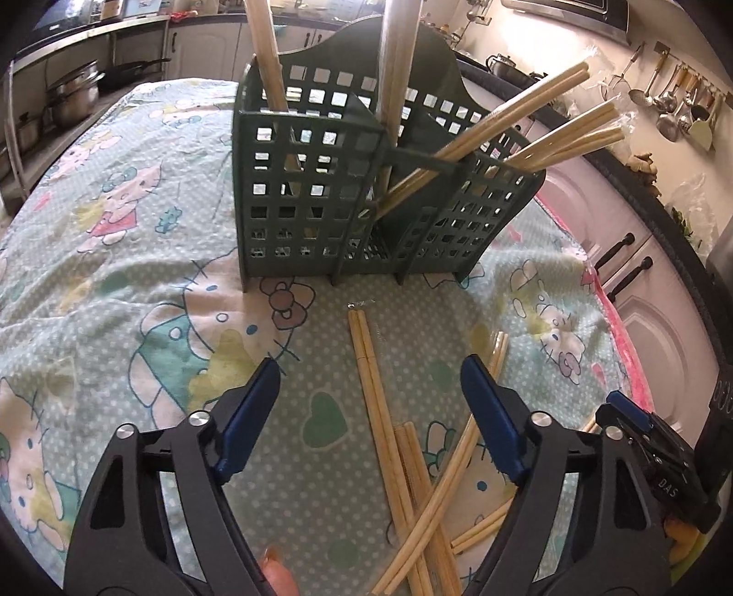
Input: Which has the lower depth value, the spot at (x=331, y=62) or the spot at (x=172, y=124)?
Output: The spot at (x=331, y=62)
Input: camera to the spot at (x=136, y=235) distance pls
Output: About 6.0 inches
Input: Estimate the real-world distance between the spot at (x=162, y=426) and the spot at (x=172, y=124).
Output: About 13.9 inches
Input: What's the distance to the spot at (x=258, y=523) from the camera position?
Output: About 3.5 inches
